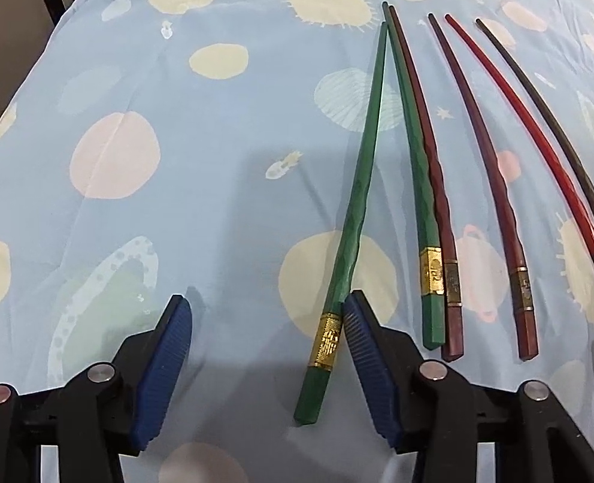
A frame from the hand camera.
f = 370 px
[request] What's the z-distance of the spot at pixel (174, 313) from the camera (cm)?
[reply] 11cm
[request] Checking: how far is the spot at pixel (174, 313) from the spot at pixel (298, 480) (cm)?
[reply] 7cm
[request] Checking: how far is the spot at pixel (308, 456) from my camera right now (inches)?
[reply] 4in
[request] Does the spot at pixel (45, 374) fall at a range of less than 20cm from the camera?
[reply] yep
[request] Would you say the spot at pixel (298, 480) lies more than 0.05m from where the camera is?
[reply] yep
